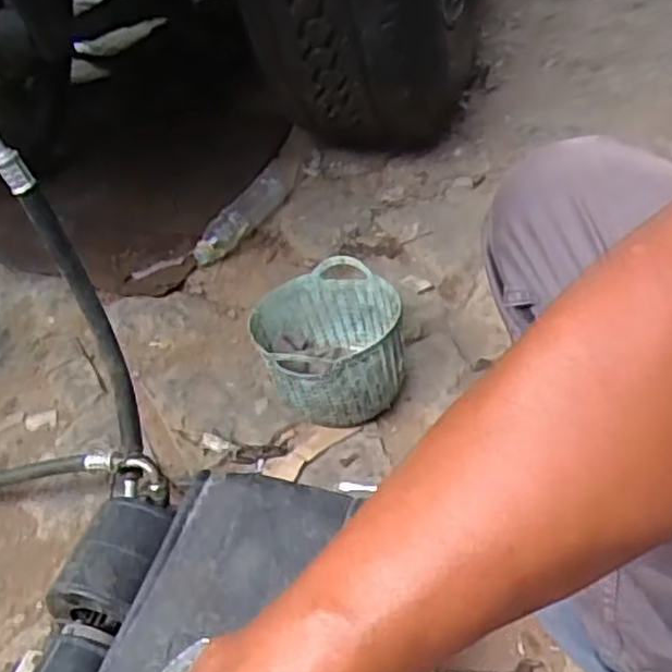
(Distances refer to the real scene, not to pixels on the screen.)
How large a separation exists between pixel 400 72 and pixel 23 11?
49.7cm

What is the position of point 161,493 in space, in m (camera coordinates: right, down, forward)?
(-0.176, 0.159, 0.782)

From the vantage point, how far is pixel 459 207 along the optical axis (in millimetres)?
1246

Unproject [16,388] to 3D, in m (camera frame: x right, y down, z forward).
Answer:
(-0.440, 0.072, 1.068)

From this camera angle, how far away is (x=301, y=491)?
2.289ft

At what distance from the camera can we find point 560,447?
237 mm

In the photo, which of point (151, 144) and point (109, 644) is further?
point (151, 144)

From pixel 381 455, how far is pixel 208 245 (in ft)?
1.529

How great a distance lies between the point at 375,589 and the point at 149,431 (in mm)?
765

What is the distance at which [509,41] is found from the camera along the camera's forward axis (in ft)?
5.299

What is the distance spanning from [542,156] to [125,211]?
93.5cm

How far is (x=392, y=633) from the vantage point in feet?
0.793

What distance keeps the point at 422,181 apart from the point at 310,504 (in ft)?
2.503

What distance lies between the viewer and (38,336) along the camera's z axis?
3.697 ft

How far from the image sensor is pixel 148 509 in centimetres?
73.4

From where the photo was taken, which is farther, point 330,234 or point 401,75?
point 330,234

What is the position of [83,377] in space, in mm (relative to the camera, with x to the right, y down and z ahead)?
(-340, 56, 1043)

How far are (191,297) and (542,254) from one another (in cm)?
75.6

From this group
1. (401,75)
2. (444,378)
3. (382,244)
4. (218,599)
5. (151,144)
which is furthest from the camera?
(151,144)

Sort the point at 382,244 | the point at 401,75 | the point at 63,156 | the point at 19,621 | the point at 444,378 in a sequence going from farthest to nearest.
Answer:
the point at 63,156 → the point at 382,244 → the point at 401,75 → the point at 444,378 → the point at 19,621

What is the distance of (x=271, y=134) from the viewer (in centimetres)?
151.1

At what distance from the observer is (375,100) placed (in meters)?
1.102

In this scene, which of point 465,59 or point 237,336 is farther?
point 465,59
